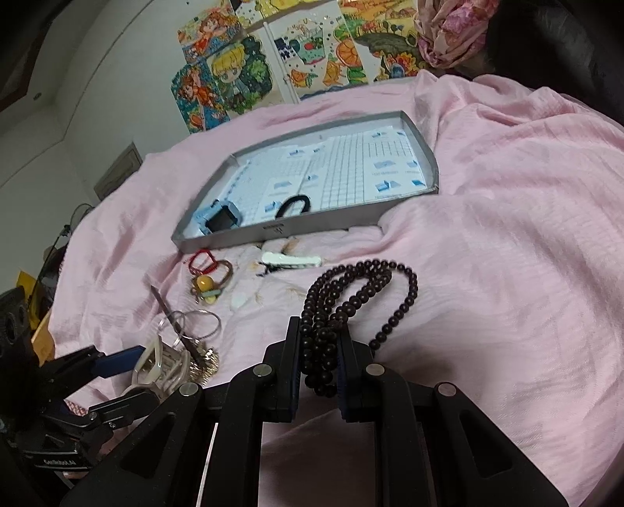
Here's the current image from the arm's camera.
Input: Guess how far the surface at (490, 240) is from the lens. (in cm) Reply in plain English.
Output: 13.0 cm.
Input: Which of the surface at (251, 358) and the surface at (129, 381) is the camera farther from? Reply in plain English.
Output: The more distant is the surface at (129, 381).
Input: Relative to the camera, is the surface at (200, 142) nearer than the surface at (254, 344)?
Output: No.
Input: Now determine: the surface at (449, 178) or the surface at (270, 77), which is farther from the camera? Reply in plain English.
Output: The surface at (270, 77) is the farther one.
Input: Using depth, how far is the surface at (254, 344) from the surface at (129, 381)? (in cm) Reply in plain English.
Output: Looks like 17.9 cm.
